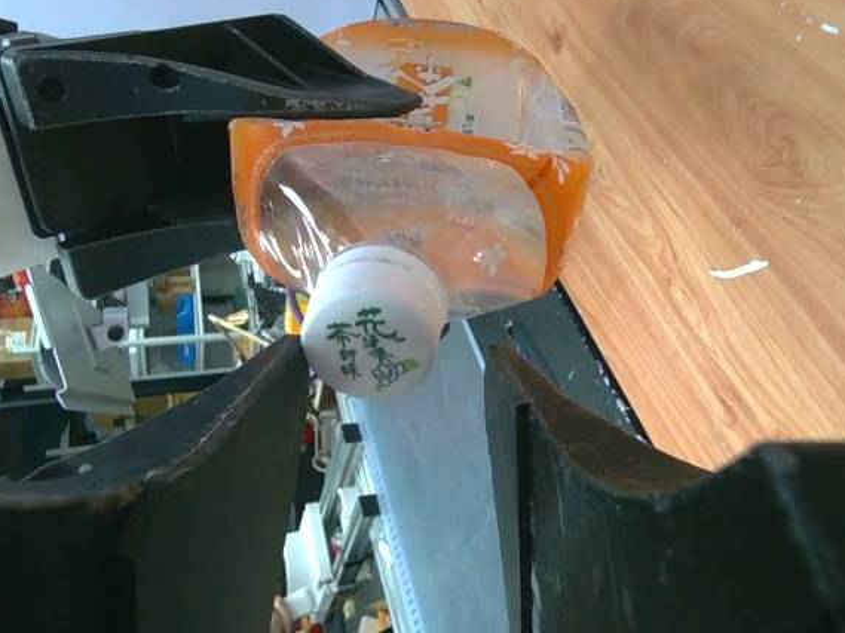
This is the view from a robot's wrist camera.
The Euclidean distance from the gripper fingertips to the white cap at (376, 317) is 0.02m.
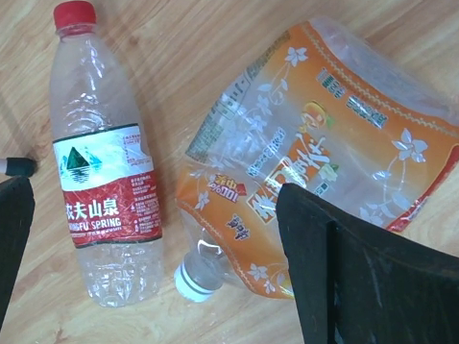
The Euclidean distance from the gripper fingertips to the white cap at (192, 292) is 0.16m.
